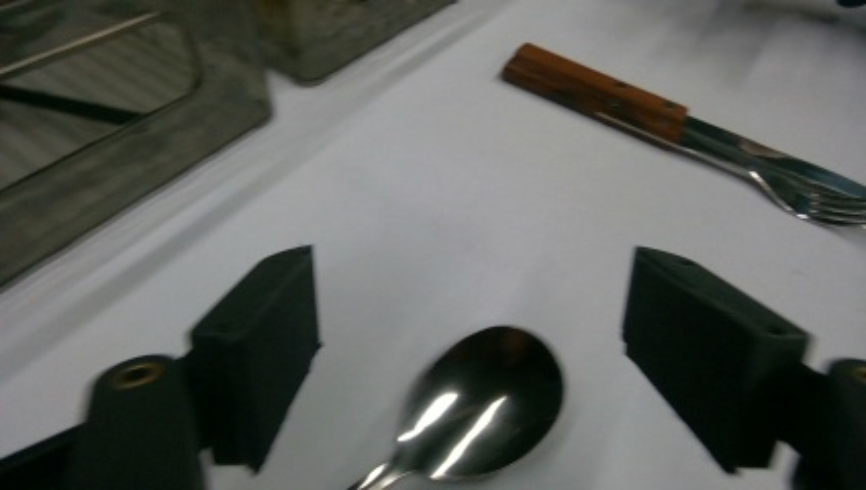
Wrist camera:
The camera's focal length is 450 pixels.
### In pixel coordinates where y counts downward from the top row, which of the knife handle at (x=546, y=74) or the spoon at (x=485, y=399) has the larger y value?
the spoon

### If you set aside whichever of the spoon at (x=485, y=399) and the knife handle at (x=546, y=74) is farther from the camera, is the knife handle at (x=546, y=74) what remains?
no

